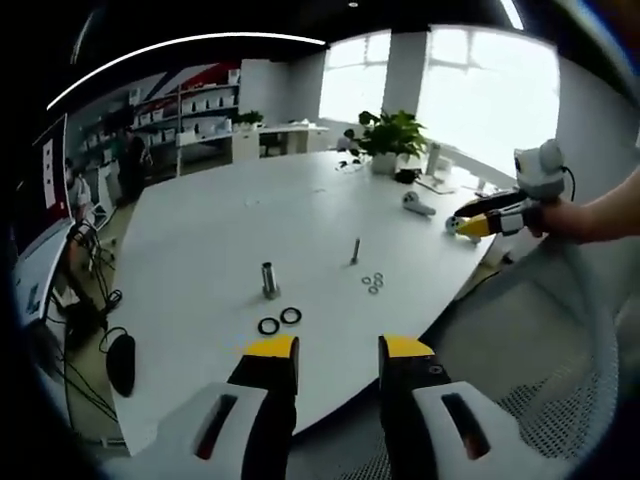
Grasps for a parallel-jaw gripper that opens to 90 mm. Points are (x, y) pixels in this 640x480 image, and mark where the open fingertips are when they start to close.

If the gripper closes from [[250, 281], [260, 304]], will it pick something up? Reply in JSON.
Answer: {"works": false, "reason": "misses"}

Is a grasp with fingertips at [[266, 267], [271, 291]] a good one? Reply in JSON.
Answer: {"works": true}

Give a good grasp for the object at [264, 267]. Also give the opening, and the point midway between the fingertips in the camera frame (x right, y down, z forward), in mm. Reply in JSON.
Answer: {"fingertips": [[256, 280], [281, 277]], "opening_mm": 44, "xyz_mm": [-113, 59, 337]}

